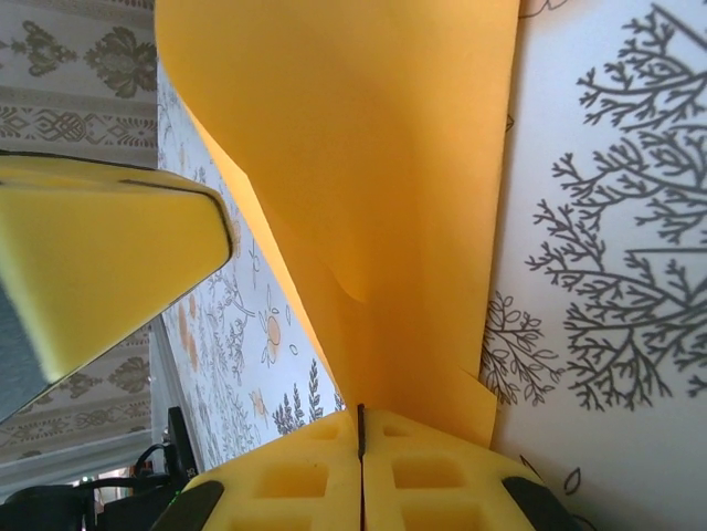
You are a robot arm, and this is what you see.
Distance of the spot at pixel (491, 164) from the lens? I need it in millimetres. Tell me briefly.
From where the picture was taken, the spot at pixel (491, 164) is about 69 millimetres away.
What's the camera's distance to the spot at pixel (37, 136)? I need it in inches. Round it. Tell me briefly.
The distance between the lens and the spot at pixel (37, 136) is 17 inches.
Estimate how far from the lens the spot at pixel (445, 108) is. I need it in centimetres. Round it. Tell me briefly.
From the viewpoint of this photo, the spot at pixel (445, 108) is 7 centimetres away.
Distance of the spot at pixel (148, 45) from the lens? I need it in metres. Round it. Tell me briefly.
The camera sees the spot at pixel (148, 45) at a depth of 0.45 metres.
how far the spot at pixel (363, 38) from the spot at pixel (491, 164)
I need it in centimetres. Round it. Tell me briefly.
From the spot at pixel (363, 38) to the spot at pixel (491, 164) it is 3 centimetres.
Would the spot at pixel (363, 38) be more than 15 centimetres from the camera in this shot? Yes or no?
no
